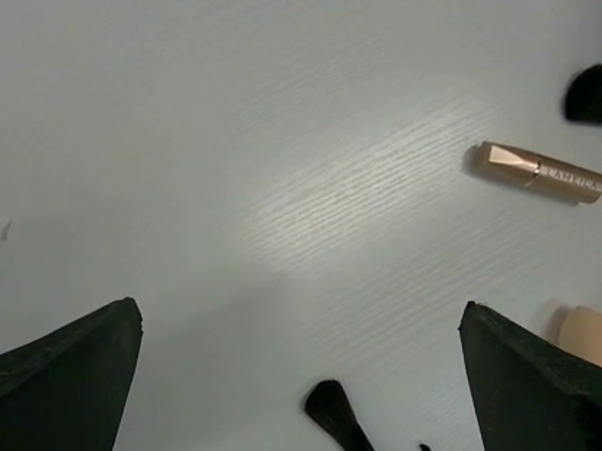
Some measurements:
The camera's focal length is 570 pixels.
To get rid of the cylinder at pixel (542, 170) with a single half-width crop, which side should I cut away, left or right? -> Right
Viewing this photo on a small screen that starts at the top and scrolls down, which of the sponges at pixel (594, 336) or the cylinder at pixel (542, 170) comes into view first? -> The cylinder
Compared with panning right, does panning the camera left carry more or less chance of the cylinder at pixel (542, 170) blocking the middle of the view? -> Less
